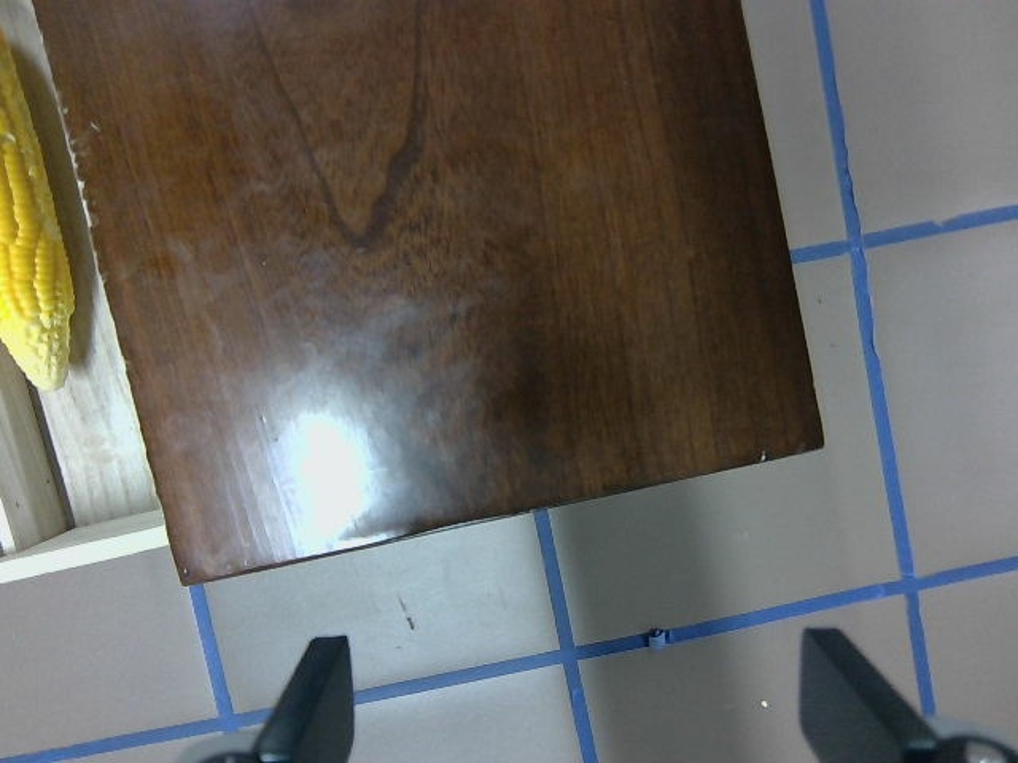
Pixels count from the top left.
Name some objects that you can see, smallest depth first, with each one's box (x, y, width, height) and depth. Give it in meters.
- yellow corn cob: [0, 33, 75, 356], 0.345 m
- light wooden crate: [0, 0, 167, 582], 0.405 m

